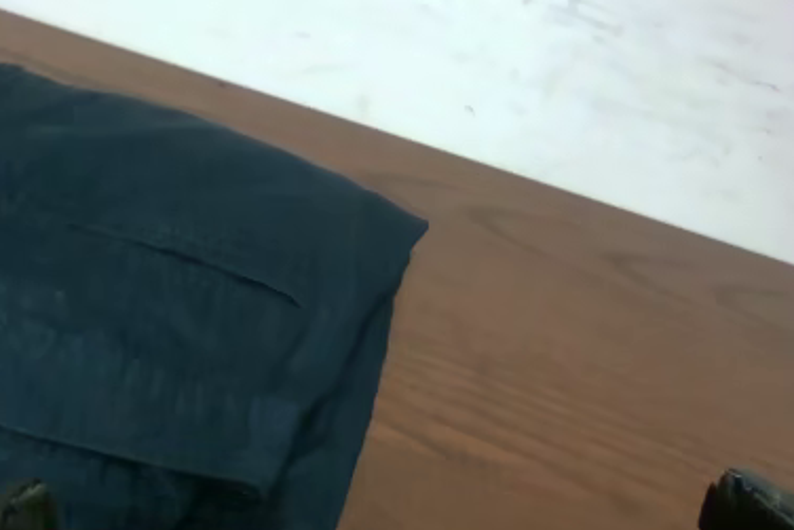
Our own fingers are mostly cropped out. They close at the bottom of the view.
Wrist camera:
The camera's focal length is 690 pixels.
Tell the distance of the fingers tips to the black garment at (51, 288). Give it in cm. Format: JSON
=> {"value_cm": 22.1}
